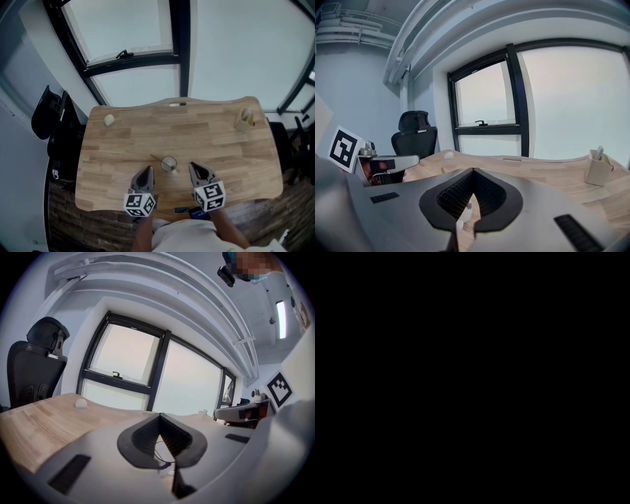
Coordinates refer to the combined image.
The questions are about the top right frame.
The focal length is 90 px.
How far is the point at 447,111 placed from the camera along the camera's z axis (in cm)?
109.4

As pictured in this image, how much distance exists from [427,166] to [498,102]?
86.1 centimetres

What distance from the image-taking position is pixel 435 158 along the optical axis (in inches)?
25.40

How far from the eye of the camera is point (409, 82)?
49.87 inches

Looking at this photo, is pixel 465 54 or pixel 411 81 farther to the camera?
pixel 411 81

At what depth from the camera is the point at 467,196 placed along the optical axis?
0.089m

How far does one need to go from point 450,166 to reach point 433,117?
65.0 centimetres

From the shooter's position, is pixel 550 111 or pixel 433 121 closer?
pixel 550 111

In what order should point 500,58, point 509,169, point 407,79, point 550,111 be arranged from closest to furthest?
point 509,169, point 550,111, point 500,58, point 407,79

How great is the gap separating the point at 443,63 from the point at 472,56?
352mm

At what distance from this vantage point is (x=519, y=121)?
0.717 metres

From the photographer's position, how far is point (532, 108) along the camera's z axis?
0.691m

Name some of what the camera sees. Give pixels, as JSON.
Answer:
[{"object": "cup", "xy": [465, 211]}]

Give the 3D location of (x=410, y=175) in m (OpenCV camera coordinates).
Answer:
(-0.375, 0.296, 0.418)

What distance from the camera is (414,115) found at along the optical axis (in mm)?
674

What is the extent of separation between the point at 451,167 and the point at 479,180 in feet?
1.558

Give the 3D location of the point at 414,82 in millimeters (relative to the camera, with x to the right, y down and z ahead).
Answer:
(-1059, -773, 1287)

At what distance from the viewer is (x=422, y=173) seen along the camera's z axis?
438mm
